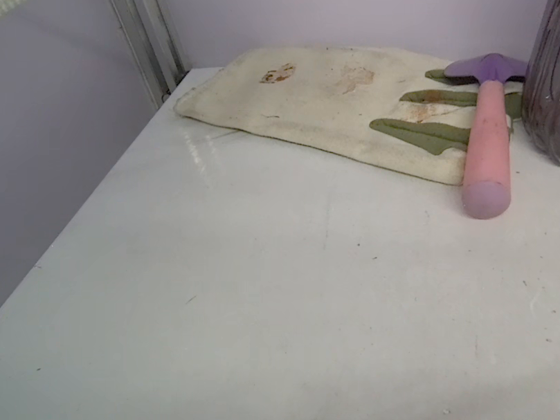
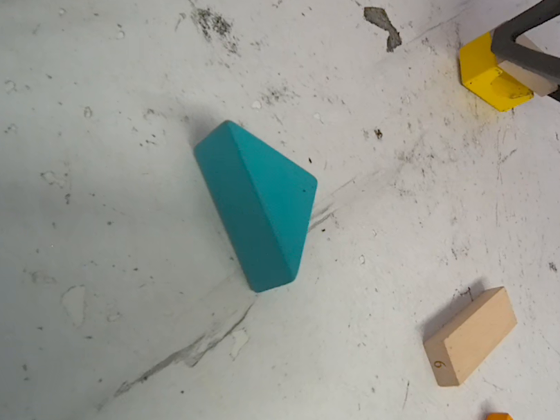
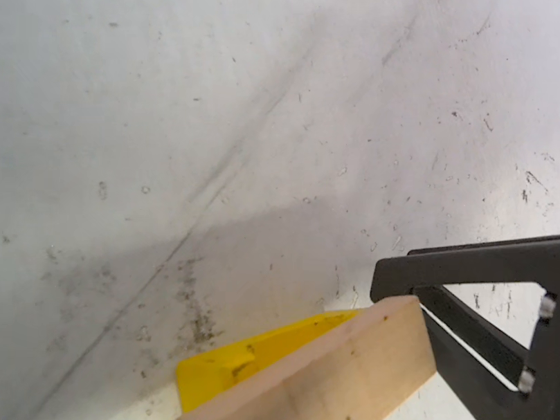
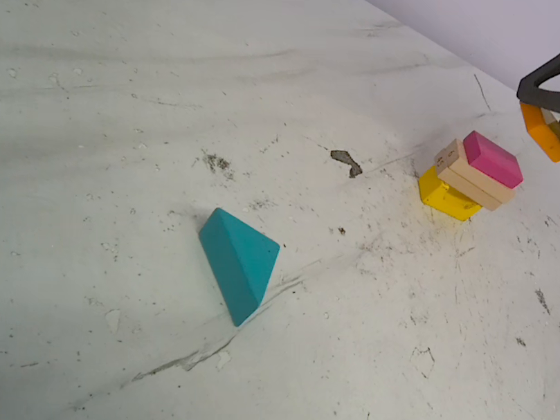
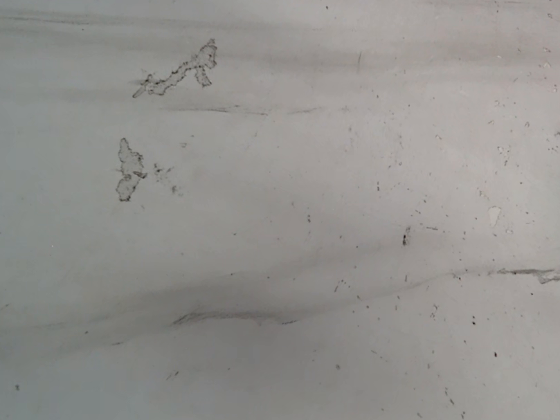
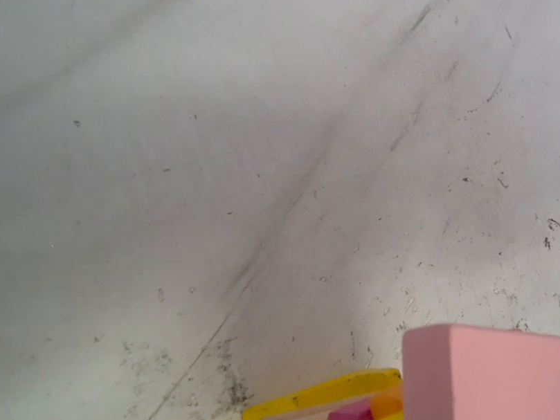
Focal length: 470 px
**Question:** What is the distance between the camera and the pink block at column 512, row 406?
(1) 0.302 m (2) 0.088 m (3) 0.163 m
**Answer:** (2) 0.088 m

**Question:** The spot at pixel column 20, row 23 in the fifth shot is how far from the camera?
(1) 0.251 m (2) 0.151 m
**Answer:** (1) 0.251 m

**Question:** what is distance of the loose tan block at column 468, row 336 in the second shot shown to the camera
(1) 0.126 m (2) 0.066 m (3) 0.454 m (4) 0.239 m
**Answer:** (4) 0.239 m

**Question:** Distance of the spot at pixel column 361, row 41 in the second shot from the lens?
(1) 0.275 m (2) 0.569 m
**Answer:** (1) 0.275 m

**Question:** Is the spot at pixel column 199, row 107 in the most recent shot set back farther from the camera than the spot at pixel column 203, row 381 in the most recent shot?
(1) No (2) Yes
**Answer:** (2) Yes

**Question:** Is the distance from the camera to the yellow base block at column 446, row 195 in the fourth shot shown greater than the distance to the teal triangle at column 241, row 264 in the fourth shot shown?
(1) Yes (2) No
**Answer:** (1) Yes

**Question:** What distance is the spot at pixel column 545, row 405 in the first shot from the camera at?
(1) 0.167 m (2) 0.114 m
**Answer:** (1) 0.167 m

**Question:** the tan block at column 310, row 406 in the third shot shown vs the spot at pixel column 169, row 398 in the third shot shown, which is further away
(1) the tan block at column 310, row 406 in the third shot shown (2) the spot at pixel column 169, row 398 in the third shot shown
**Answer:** (2) the spot at pixel column 169, row 398 in the third shot shown

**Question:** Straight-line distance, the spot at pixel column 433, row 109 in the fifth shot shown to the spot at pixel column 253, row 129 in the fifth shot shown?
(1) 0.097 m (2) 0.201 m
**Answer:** (1) 0.097 m

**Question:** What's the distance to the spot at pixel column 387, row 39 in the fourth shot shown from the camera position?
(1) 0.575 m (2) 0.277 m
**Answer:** (1) 0.575 m

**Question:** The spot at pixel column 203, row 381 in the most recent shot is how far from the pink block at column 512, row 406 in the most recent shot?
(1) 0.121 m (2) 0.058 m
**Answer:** (1) 0.121 m

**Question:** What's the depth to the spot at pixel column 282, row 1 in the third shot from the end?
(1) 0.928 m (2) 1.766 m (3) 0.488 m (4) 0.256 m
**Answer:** (3) 0.488 m

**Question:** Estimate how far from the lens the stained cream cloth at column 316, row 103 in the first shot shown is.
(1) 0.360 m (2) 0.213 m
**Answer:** (1) 0.360 m

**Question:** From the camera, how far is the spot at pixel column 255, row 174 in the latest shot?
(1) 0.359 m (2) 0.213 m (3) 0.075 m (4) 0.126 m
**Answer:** (2) 0.213 m

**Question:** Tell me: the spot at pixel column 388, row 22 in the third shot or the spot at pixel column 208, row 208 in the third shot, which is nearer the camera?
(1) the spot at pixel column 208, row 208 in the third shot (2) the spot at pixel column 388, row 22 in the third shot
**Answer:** (1) the spot at pixel column 208, row 208 in the third shot

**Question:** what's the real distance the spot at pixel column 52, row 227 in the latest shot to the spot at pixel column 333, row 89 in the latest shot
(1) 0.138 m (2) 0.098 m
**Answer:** (1) 0.138 m

